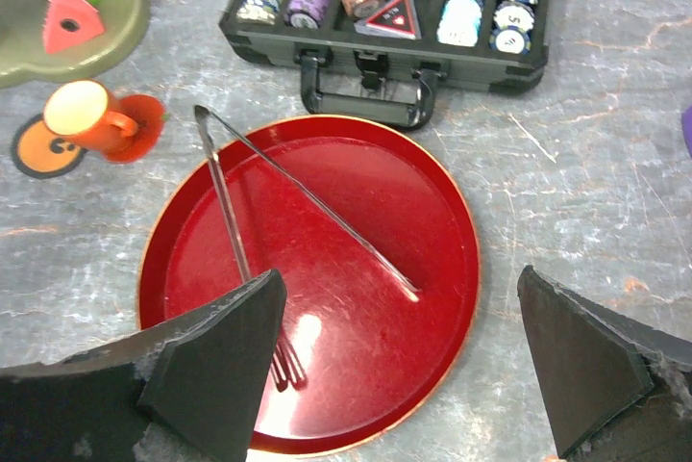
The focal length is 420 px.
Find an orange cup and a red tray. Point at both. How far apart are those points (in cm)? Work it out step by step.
Orange cup: at (86, 119), depth ≈ 38.8 cm
Red tray: at (375, 339), depth ≈ 35.6 cm
Offset across the image ≈ 33.9 cm
Depth offset = 38.8 − 35.6 = 3.2 cm
Distance = √(offset across the image² + depth offset²) = √(33.9² + 3.2²) = 34.1 cm
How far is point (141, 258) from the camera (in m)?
0.37
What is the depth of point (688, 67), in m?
0.43
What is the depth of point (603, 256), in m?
0.37
